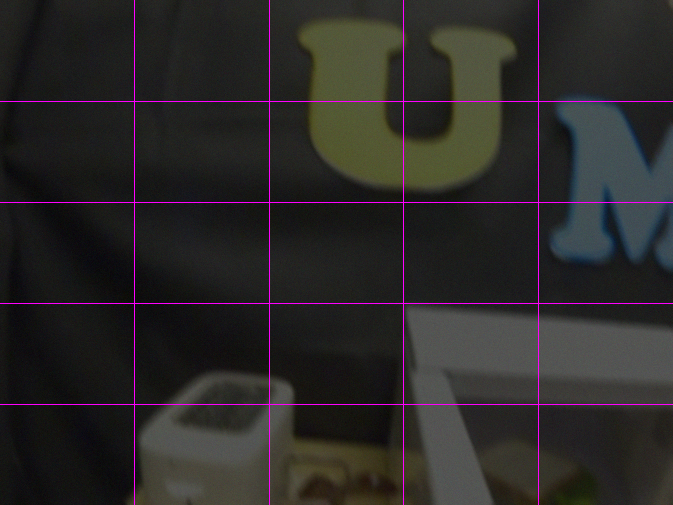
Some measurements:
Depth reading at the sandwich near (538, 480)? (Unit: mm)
That's 553 millimetres.
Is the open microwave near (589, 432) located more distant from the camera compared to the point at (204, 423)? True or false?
true
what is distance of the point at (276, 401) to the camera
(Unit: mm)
That's 582 millimetres.
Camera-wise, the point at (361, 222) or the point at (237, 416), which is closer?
The closer one is the point at (237, 416).
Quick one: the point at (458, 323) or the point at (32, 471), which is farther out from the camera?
That's the point at (32, 471).
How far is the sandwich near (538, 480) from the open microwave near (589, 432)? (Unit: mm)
136 millimetres
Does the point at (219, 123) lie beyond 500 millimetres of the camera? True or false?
true
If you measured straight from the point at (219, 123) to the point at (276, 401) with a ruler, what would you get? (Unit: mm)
Straight line: 497 millimetres.
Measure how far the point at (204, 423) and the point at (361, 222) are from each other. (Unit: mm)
Around 426 millimetres, point to point.
